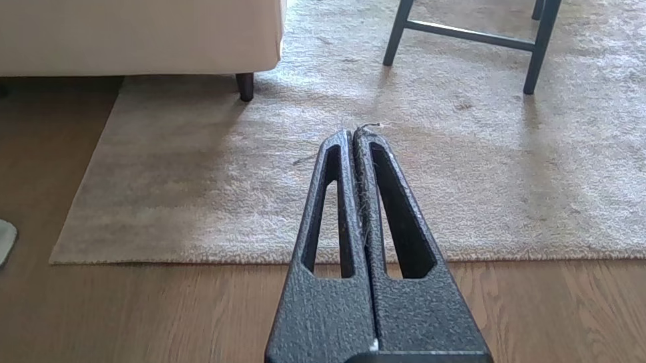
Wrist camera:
What depth would a depth sensor at the camera report for the spot at pixel (214, 129)? -> ~101.4 centimetres
What's the camera's distance to the spot at pixel (205, 78)? -> ~111.9 centimetres
Depth estimate for the spot at pixel (417, 145), please. -> ~98.6 centimetres
Could you work out the distance between the spot at pixel (493, 150) and the spot at pixel (487, 225)? -> ~20.5 centimetres
What's the distance from my viewpoint to the spot at pixel (493, 150)? -> ~97.8 centimetres
